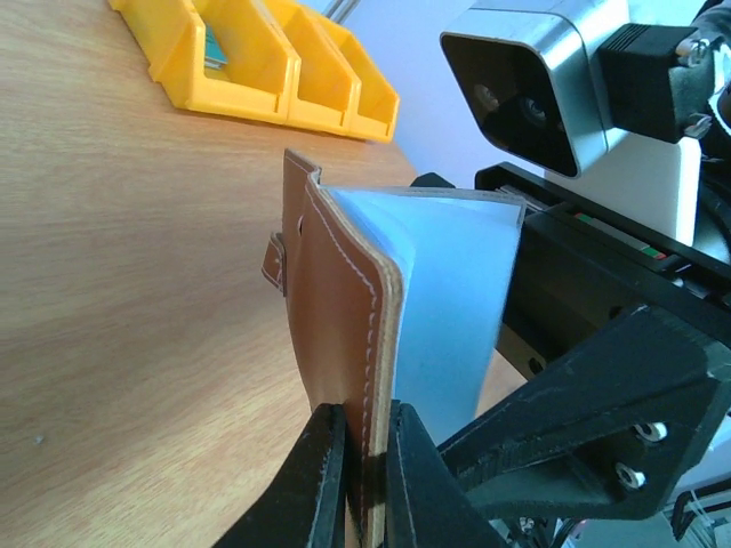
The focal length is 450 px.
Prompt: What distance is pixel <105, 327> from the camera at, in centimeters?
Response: About 25.0 centimeters.

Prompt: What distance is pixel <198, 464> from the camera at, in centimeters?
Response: It's 24.4 centimeters away.

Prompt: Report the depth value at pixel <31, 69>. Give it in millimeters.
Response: Approximately 316 millimeters.

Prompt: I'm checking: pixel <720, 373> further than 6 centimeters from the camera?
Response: yep

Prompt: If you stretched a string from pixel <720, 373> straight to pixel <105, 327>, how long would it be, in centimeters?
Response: roughly 27.0 centimeters

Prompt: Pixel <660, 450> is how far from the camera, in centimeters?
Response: About 10.7 centimeters.

